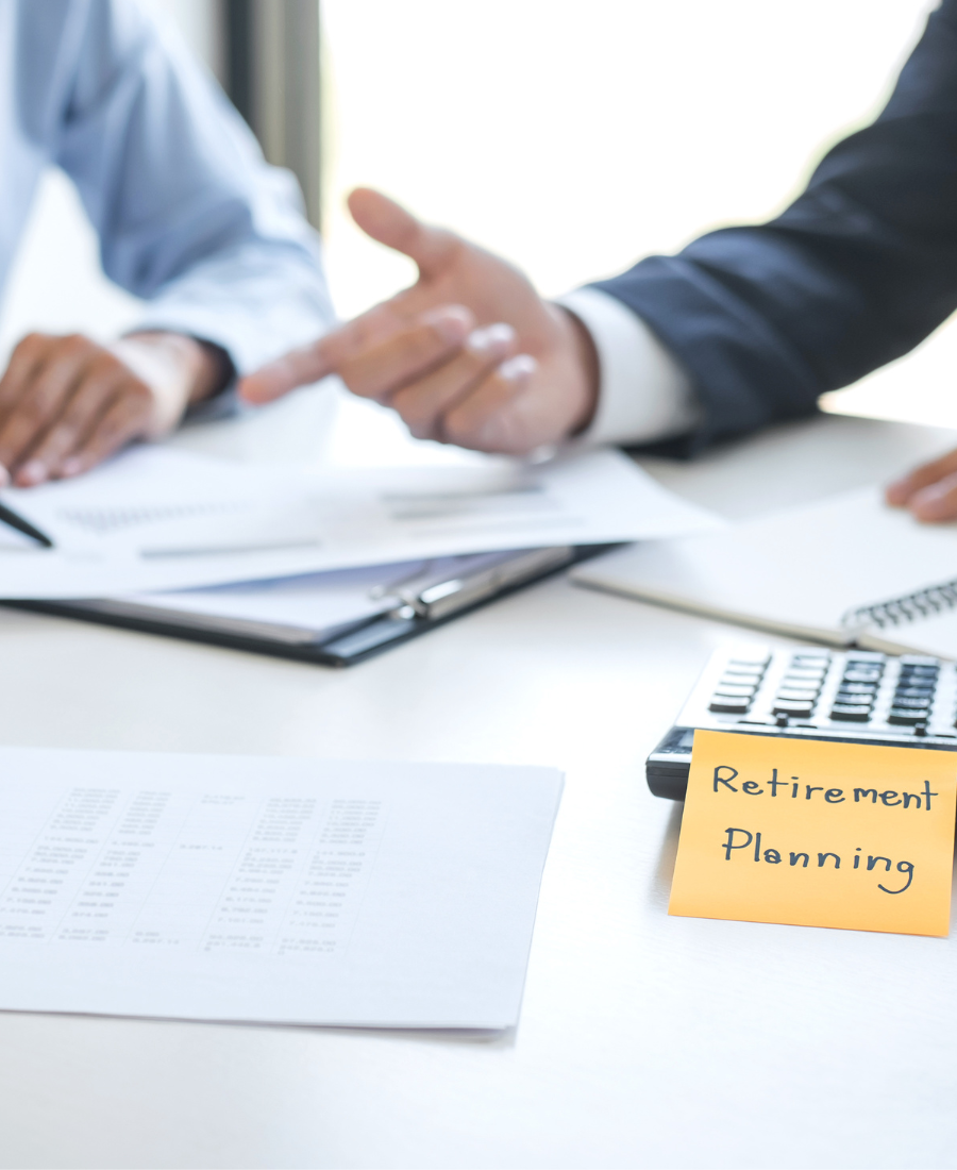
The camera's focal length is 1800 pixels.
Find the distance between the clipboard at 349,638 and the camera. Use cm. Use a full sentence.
The camera sees the clipboard at 349,638 at a depth of 84.2 cm.
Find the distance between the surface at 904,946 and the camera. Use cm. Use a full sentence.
The camera sees the surface at 904,946 at a depth of 65.9 cm.
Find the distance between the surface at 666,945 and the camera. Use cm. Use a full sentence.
The camera sees the surface at 666,945 at a depth of 66.0 cm.
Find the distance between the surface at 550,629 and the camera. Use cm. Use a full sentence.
The camera sees the surface at 550,629 at a depth of 86.5 cm.
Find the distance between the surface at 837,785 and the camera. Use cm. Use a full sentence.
The camera sees the surface at 837,785 at a depth of 70.4 cm.
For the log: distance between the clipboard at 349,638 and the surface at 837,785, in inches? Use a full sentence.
The distance of the clipboard at 349,638 from the surface at 837,785 is about 9.8 in.
